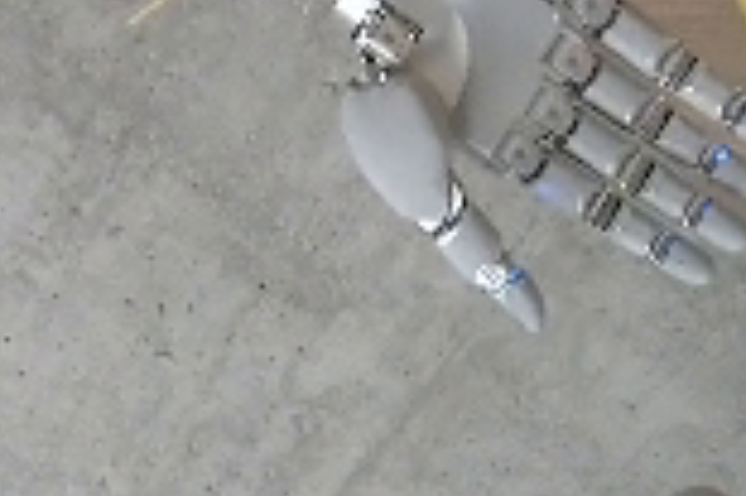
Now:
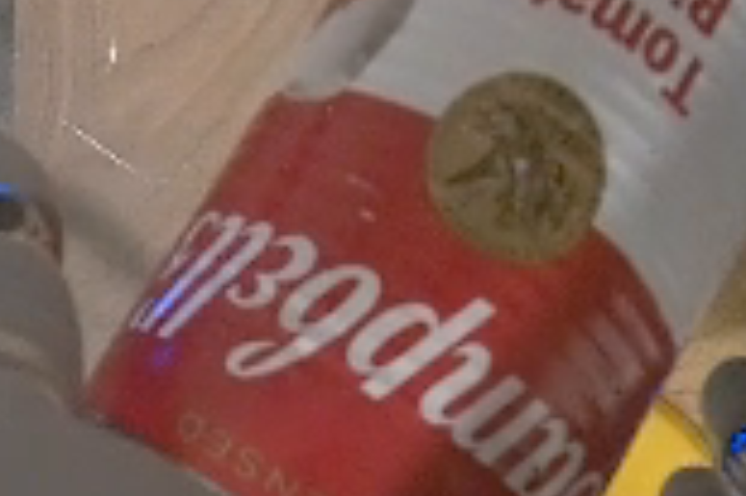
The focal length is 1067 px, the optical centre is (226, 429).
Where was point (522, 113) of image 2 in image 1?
out of view
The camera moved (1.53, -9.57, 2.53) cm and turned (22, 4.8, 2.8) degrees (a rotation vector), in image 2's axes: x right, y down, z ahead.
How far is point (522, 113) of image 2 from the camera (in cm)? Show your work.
Match in image 1: out of view, so can't triangulate
Depth by eye ≈ 11.6 cm
